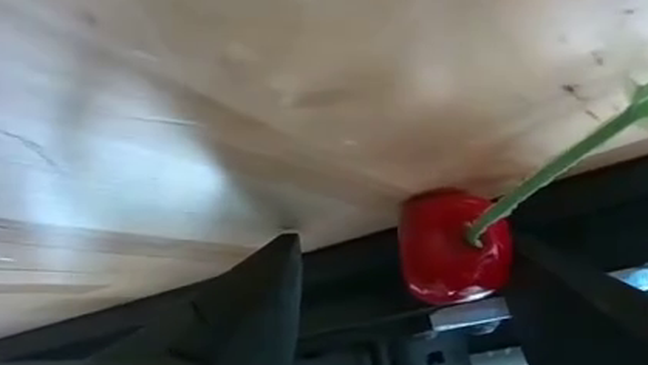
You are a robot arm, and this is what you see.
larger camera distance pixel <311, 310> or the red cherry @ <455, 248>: pixel <311, 310>
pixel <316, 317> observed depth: 0.12 m
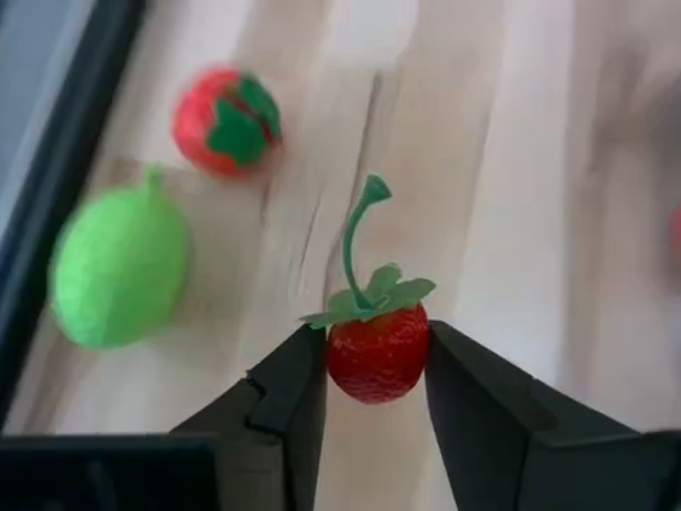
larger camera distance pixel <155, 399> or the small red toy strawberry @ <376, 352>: pixel <155, 399>
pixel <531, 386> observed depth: 0.07 m
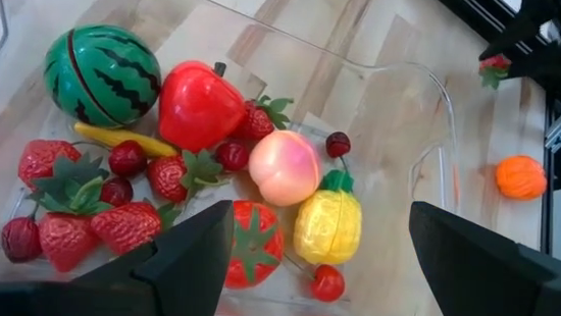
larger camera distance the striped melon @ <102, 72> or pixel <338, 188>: pixel <338, 188>
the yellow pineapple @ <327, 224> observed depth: 0.23 m
